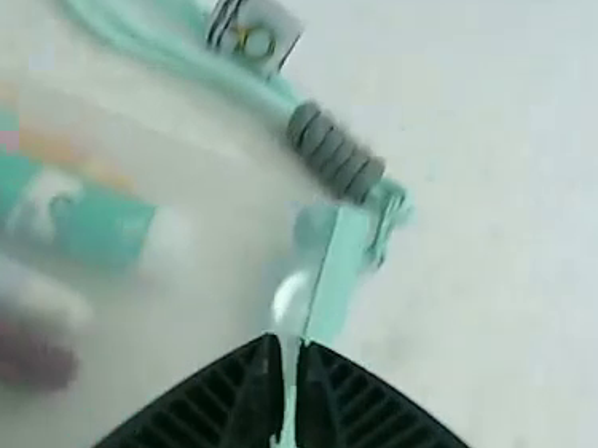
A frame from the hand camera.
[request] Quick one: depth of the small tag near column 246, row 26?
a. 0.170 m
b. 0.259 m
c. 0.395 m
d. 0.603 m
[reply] b.
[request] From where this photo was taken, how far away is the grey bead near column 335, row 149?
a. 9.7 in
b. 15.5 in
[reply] a.
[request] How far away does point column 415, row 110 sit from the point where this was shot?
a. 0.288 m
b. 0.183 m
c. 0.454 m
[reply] a.
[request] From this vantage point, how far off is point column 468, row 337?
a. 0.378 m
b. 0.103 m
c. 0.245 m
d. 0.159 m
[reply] c.
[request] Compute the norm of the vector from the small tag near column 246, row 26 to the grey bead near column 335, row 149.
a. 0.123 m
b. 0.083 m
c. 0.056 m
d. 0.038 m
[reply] c.
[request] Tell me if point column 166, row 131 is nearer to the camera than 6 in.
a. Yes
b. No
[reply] b.
